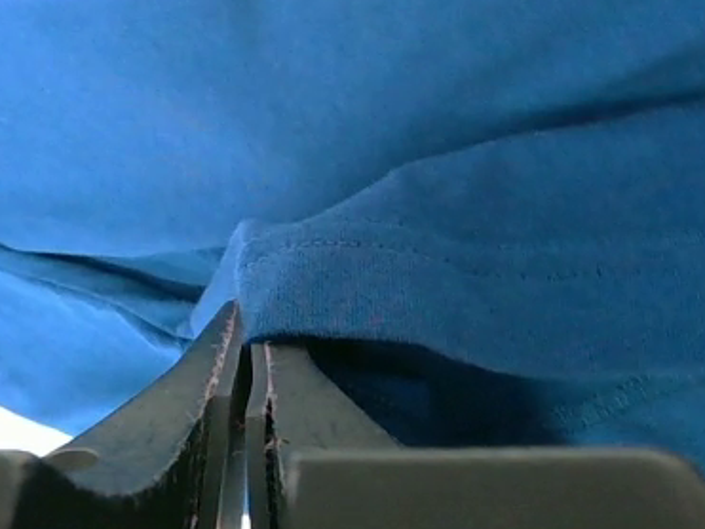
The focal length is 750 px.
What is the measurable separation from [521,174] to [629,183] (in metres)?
0.020

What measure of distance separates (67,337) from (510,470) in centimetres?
28.2

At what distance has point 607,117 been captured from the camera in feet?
0.509

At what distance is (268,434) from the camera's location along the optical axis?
0.277 feet

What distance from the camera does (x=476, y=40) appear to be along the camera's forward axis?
156 millimetres

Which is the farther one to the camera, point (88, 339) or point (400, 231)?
point (88, 339)

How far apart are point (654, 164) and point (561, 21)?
33mm

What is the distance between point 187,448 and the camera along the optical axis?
0.252 ft

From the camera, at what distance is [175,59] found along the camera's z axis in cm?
20.2

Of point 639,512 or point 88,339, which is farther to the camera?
point 88,339

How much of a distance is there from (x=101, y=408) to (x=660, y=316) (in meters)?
0.224

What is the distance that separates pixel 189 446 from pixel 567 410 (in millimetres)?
111

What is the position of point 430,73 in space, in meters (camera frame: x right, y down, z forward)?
(0.017, -0.042, 0.166)

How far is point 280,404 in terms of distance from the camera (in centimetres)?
9.0

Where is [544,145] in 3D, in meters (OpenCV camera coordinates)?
(0.039, -0.024, 0.155)

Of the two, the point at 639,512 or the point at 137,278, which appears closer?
the point at 639,512

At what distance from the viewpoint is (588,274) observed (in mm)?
146

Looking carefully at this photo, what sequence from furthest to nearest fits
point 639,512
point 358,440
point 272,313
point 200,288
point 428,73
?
point 200,288 → point 428,73 → point 272,313 → point 358,440 → point 639,512

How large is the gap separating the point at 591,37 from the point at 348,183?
0.069 metres

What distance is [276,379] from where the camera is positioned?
3.88 inches

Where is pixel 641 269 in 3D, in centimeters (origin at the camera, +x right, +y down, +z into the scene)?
(5.4, 0.1, 14.6)

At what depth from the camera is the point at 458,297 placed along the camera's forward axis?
14.2 cm

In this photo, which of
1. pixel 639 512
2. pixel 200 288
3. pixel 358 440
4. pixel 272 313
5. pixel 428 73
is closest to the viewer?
pixel 639 512
